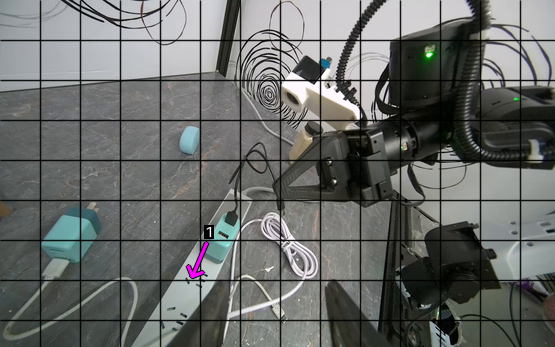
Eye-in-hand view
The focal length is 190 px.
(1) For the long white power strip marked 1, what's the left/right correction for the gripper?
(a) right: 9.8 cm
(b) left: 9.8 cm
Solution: (b)
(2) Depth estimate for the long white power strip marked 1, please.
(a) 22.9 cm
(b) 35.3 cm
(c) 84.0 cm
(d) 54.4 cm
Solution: (a)
